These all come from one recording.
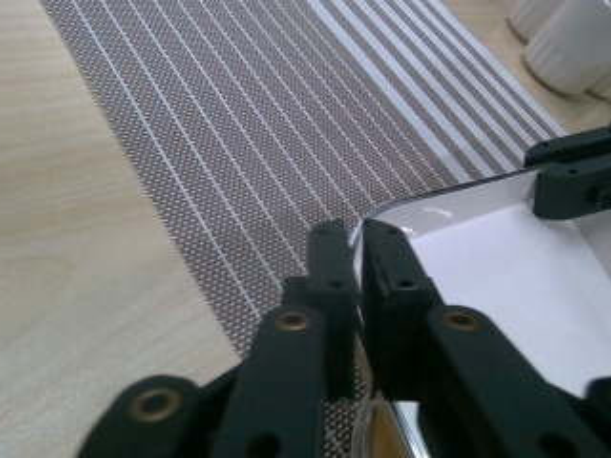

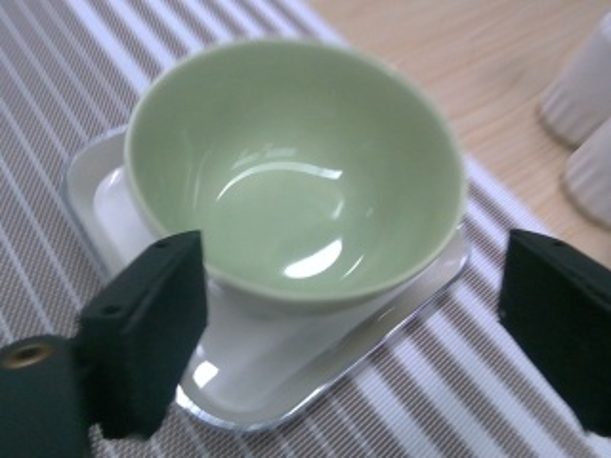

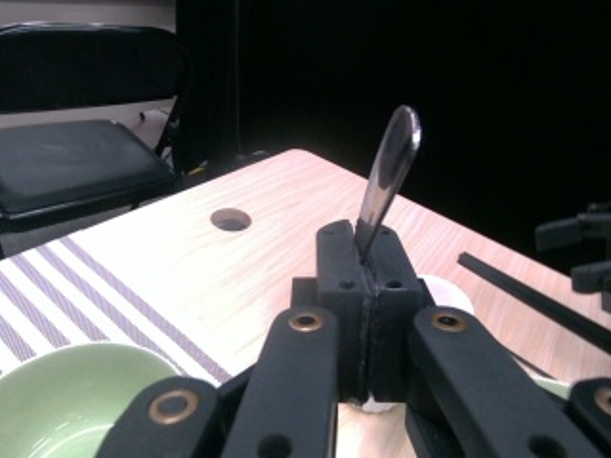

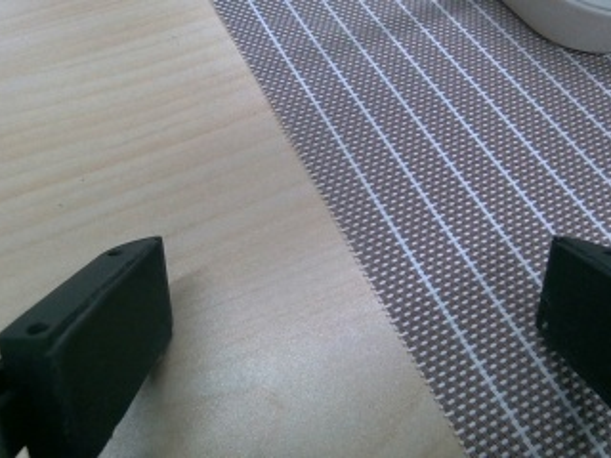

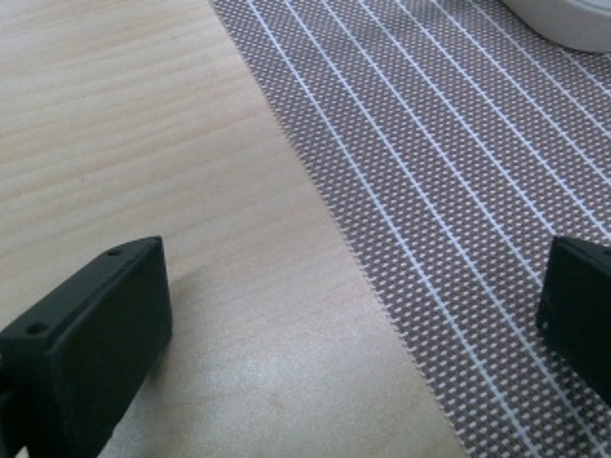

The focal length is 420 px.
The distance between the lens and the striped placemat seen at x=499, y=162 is 119 mm.
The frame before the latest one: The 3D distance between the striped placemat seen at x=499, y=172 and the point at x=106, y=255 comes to 104 mm.
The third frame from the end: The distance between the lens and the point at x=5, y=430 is 236 mm.
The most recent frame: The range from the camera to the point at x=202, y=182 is 118 mm.
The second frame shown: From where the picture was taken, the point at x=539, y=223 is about 240 mm away.
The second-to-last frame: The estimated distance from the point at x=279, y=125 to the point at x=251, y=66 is 28 mm.
